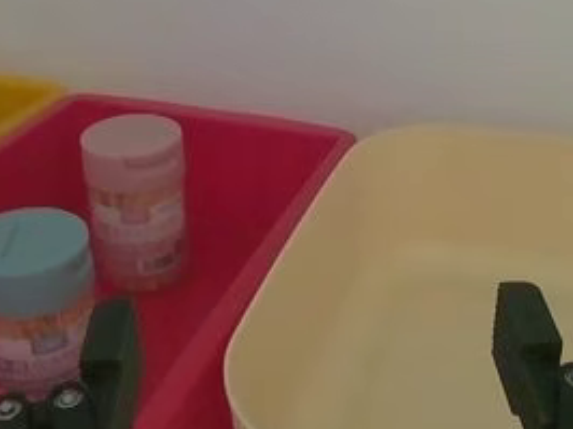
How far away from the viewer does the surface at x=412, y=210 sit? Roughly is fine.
Close to 45cm.
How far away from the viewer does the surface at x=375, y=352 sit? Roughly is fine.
Close to 40cm.
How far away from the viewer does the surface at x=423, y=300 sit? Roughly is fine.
Close to 43cm.
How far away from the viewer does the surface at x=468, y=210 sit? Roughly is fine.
Close to 44cm.
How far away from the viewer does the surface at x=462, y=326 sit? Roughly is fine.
Close to 41cm.
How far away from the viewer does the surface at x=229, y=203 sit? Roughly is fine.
Close to 47cm.
